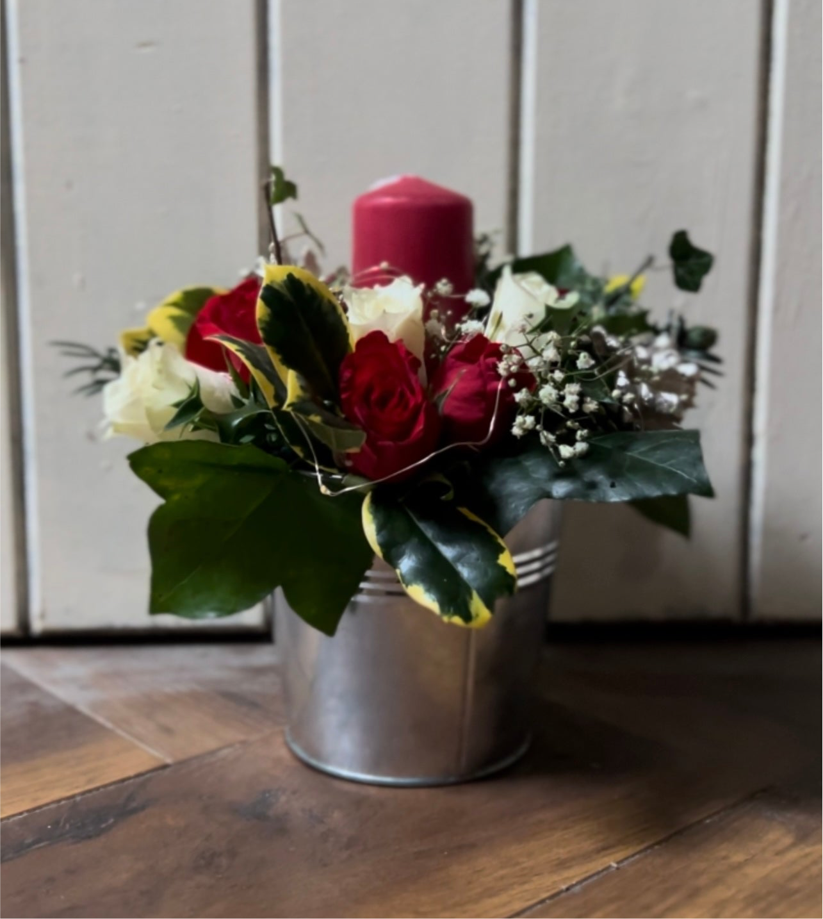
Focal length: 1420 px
nearer the camera, the galvanized metal bucket or the point at <41, 677>: the galvanized metal bucket
nearer the camera, the flower arrangement or the pink pillar candle: the flower arrangement
nearer the camera, the point at <683, 150> or the point at <218, 780>: the point at <218, 780>
measured depth of the green ivy leaf at <590, 474>: 642 millimeters
the green ivy leaf at <590, 474> / the flower arrangement at <398, 422> distance: 91 millimeters
distance from camera to the point at <452, 554>: 625 millimeters
est. distance the galvanized metal bucket at <419, 677> to the pink pillar candle at <414, 233>: 233 millimeters
